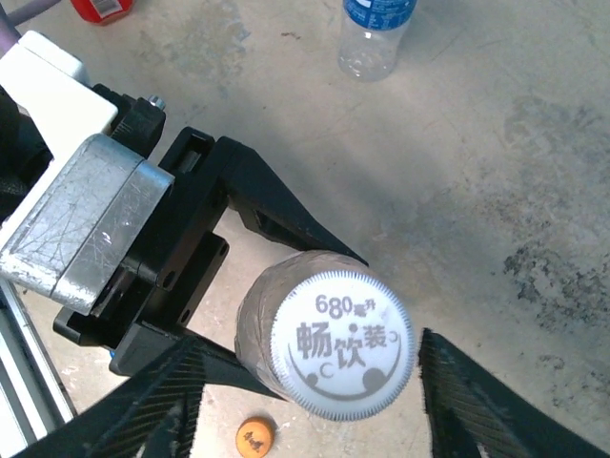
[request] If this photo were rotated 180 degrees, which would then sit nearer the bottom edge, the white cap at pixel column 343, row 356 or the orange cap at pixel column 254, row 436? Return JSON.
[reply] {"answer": "the white cap"}
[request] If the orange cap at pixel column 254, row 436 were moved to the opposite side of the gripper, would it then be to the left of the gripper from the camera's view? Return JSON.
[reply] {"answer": "no"}
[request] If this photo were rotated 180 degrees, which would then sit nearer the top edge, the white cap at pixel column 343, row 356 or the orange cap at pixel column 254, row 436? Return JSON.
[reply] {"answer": "the orange cap"}
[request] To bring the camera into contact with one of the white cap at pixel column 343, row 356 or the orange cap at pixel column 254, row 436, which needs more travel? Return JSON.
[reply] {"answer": "the orange cap"}
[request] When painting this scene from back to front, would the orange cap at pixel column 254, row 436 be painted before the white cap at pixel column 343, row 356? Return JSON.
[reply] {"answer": "yes"}
